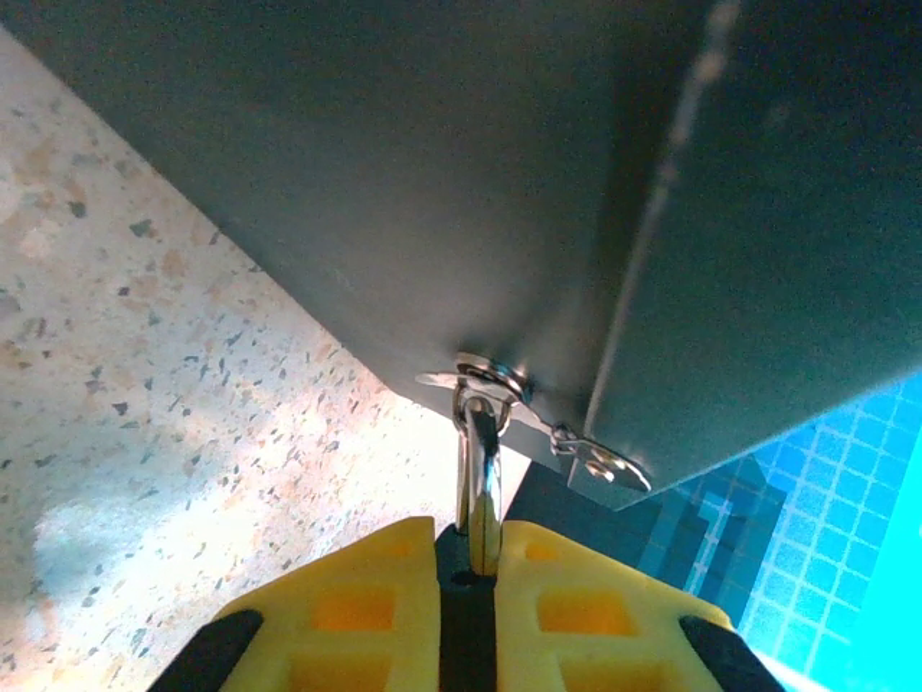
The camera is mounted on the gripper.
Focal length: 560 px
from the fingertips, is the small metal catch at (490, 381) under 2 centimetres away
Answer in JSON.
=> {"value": false}
